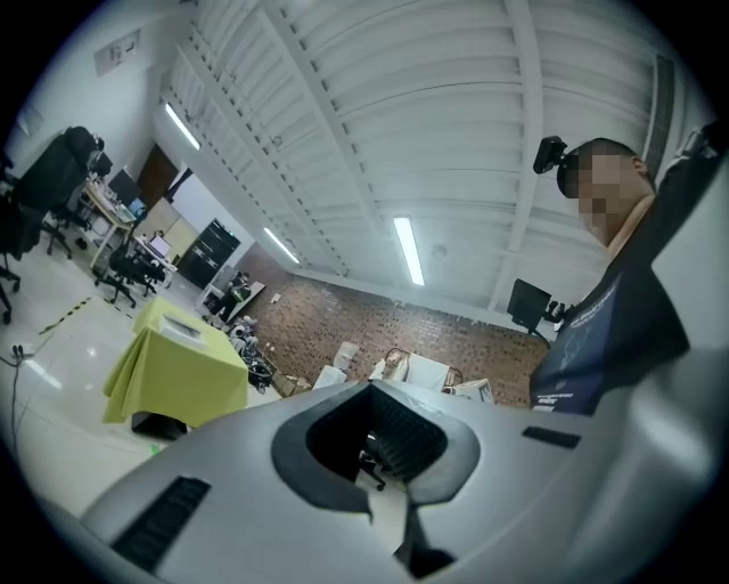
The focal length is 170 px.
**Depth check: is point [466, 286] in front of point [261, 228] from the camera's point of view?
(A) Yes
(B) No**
A

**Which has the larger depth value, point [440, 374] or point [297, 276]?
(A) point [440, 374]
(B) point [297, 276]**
B

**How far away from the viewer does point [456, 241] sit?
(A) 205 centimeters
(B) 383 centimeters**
A

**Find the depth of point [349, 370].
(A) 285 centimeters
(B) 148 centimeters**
A

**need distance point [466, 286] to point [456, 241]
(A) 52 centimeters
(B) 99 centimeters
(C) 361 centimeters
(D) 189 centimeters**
B

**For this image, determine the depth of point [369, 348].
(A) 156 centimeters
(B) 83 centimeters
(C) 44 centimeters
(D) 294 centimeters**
D

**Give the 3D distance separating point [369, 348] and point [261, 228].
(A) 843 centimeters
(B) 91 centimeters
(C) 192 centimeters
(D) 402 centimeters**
D

